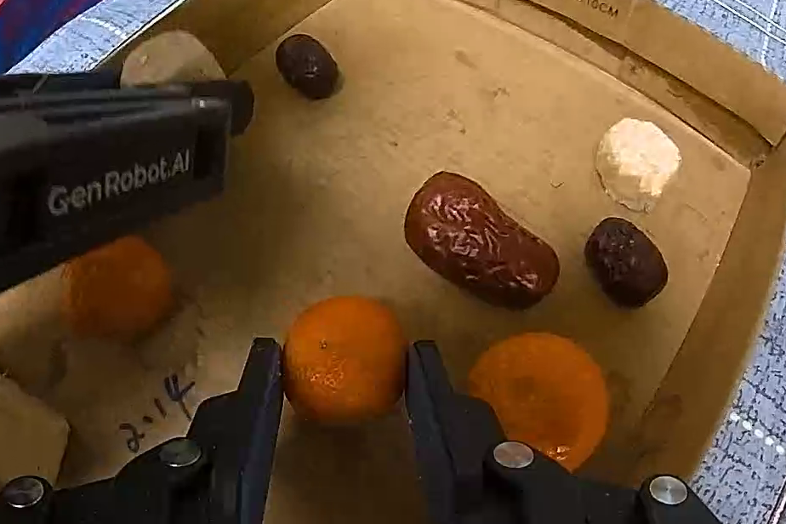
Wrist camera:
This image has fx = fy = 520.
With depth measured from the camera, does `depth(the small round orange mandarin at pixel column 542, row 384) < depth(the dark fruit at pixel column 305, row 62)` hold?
yes

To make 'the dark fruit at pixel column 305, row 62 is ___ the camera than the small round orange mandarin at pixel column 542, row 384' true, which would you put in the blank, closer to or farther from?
farther from

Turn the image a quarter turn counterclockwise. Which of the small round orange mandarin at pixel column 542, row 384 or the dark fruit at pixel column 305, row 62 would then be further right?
the small round orange mandarin

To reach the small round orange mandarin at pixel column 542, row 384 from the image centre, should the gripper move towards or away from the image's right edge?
towards

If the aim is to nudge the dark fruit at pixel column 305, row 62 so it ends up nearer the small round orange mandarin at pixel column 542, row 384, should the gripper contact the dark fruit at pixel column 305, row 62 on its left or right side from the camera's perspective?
left

